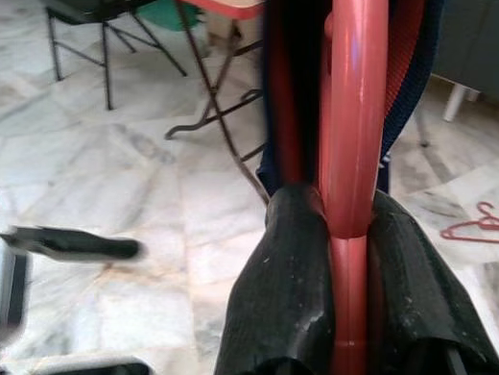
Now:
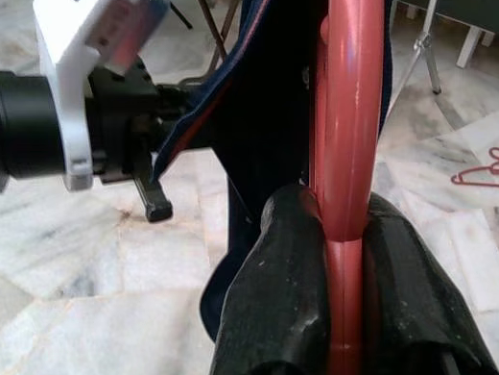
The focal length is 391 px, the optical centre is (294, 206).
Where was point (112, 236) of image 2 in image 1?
[92, 287]
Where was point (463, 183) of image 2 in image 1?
[452, 237]
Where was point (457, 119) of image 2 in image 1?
[445, 172]
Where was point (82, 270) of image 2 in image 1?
[57, 325]
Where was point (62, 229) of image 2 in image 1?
[40, 279]
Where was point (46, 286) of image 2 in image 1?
[17, 343]
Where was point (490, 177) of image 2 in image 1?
[479, 232]
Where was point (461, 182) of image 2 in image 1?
[450, 236]
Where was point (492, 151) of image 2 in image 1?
[480, 205]
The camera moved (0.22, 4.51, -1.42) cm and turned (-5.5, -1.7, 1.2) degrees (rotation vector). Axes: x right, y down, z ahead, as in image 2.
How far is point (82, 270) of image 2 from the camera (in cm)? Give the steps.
Same point in image 1: (57, 325)
Lens distortion: small
Without the rotation = (57, 325) rotated by (5.5, 1.7, -1.2) degrees = (80, 288)
Parallax in y = 288 - 270 = 18 px
Pixels from centre = 288 - 206 = 82 px
Depth = (focal length × move down - pixels from centre × move ahead) / parallax = (391 × 4.51 - 82 × (-1.42)) / 18 = (1763.41 - (-116.44)) / 18 = 1879.85 / 18 = 104.4 cm
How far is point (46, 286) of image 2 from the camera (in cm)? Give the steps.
Same point in image 1: (17, 343)
Lens distortion: small
Without the rotation = (17, 343) rotated by (5.5, 1.7, -1.2) degrees = (44, 305)
Parallax in y = 305 - 286 = 19 px
Pixels from centre = 305 - 206 = 99 px
Depth = (focal length × move down - pixels from centre × move ahead) / parallax = (391 × 4.51 - 99 × (-1.42)) / 19 = (1763.41 - (-140.58)) / 19 = 1903.99 / 19 = 100.2 cm
